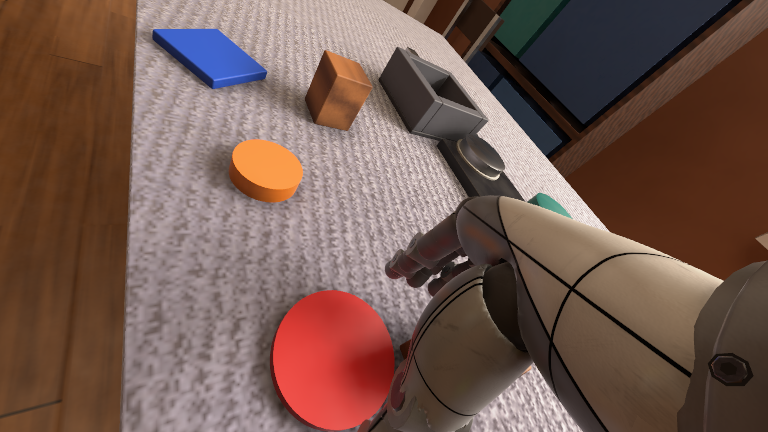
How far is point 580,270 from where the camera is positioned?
0.063m

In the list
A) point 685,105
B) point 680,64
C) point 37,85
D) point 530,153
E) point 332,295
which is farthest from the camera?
point 685,105

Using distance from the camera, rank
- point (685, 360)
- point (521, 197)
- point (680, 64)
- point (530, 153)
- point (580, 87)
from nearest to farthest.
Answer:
1. point (685, 360)
2. point (521, 197)
3. point (530, 153)
4. point (680, 64)
5. point (580, 87)

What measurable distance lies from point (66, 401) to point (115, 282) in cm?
27.1

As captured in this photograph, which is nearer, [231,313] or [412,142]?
[231,313]

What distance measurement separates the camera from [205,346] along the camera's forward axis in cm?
17.4

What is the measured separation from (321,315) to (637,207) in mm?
2994

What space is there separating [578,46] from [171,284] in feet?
6.550

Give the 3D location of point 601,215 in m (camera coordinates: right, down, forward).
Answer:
(1.878, -0.004, 2.556)

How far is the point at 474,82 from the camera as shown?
994 mm

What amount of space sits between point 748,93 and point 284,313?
122.97 inches

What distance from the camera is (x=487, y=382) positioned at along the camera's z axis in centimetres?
8.1

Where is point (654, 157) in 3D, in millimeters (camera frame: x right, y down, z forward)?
(2094, -453, 2292)

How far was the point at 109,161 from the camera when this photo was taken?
0.962m

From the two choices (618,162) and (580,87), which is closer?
(580,87)

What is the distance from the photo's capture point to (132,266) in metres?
0.179

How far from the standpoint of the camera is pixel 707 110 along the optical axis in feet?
6.815

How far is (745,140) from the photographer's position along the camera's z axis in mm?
1945

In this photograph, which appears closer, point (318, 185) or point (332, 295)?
point (332, 295)

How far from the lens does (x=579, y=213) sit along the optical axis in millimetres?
727

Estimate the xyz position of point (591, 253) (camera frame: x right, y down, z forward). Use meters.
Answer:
(0.046, 0.008, 0.065)

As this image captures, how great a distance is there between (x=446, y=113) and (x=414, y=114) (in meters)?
0.052

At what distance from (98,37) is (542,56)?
2.147 m
